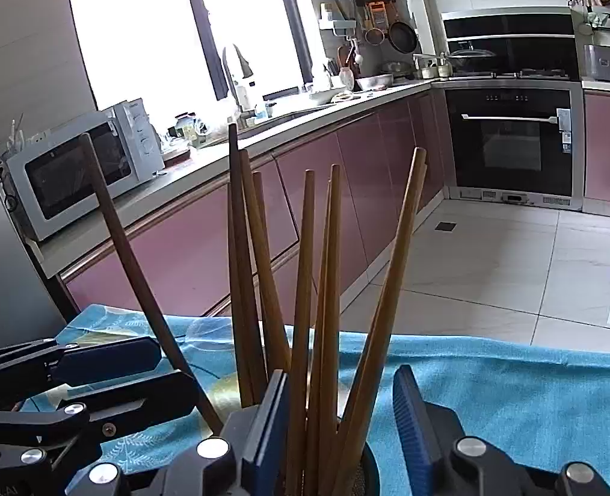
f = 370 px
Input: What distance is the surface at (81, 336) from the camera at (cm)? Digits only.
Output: 48.1
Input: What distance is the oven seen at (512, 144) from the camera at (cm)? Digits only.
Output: 186.5
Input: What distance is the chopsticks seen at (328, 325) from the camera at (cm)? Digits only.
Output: 15.2
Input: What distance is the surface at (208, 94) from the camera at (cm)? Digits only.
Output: 170.8
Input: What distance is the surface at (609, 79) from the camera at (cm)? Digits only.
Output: 133.2
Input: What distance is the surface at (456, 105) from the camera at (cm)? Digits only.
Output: 196.0
